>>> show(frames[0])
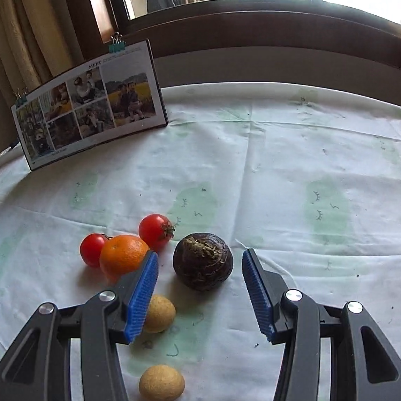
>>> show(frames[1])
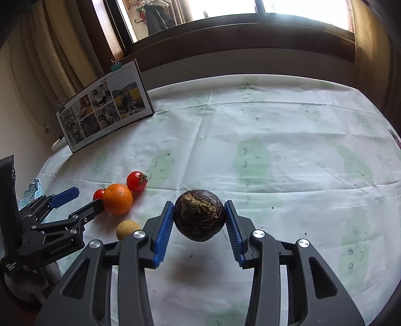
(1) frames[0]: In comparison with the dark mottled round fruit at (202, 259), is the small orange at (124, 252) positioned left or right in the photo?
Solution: Left.
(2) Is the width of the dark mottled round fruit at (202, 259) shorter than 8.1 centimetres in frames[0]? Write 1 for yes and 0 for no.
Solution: 1
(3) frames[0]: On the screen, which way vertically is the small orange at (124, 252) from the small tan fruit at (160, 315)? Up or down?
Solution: Up.
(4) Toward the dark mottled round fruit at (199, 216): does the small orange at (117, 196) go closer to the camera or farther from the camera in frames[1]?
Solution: Closer.
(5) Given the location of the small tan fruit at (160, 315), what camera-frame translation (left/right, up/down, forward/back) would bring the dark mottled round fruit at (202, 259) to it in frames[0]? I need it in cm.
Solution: Left: 2.6 centimetres, then down: 3.3 centimetres, then back: 1.4 centimetres.
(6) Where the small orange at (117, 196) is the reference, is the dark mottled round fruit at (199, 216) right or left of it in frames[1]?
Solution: Right.
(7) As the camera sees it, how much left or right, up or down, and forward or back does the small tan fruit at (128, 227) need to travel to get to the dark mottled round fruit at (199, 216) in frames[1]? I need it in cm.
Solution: Right: 7.1 centimetres, then up: 2.6 centimetres, then back: 3.0 centimetres.
